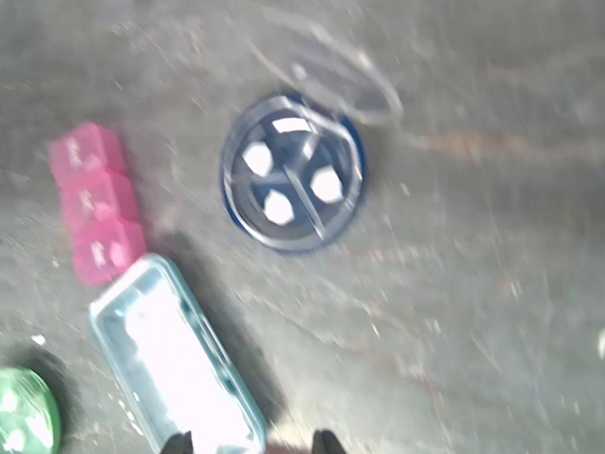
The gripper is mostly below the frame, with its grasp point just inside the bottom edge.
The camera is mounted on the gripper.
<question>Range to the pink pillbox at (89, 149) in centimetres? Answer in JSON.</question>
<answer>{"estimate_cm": 23.9}</answer>
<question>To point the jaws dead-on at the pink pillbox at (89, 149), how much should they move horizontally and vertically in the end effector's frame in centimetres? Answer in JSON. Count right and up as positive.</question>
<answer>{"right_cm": -9.8, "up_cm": 1.8}</answer>
